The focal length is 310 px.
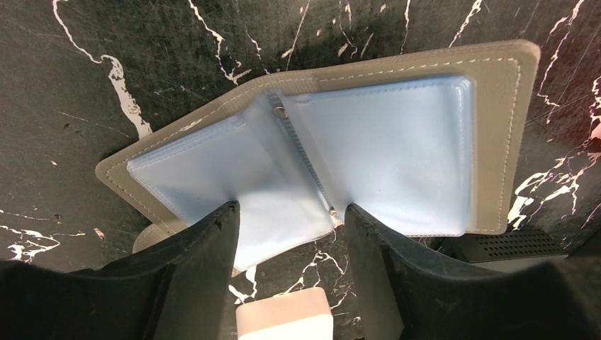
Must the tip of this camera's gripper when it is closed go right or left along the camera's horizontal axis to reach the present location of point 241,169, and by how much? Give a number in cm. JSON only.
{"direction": "left", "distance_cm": 2.0}

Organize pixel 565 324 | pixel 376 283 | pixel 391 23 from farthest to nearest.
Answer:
1. pixel 391 23
2. pixel 376 283
3. pixel 565 324

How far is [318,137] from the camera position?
0.385 feet

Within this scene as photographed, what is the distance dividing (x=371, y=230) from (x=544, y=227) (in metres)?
0.236

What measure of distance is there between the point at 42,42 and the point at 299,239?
0.139 meters

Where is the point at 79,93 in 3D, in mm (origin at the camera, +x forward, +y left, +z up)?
(104, 74, 28)

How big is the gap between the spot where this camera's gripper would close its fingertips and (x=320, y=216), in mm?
23

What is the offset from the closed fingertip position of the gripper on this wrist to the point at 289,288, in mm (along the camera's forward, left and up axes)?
(73, 2, -66)

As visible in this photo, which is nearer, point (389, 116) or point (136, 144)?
point (389, 116)

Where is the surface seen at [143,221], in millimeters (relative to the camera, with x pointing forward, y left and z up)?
(150, 74, -24)

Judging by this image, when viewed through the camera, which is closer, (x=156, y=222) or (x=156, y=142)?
(x=156, y=142)

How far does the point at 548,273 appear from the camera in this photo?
0.034 meters

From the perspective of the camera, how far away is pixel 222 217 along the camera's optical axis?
0.120m

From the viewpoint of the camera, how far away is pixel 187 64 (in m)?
0.106

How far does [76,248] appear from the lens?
5.96 inches

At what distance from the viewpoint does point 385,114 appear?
9.9cm

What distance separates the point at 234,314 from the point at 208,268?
0.153 meters

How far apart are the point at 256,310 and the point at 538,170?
21.2 cm

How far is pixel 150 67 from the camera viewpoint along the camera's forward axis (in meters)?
0.104

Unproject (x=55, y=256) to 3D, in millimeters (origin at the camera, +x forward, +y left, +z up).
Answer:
(152, 120, -42)

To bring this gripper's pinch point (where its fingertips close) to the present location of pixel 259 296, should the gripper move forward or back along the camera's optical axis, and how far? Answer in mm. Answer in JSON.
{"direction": "forward", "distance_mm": 72}

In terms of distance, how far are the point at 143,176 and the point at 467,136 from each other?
11.9 cm

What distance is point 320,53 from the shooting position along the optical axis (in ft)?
0.374

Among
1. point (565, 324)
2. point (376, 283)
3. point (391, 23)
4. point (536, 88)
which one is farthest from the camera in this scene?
point (536, 88)

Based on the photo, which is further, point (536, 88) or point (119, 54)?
point (536, 88)

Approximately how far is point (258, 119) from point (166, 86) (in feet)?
0.114

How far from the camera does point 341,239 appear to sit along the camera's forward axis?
197 millimetres
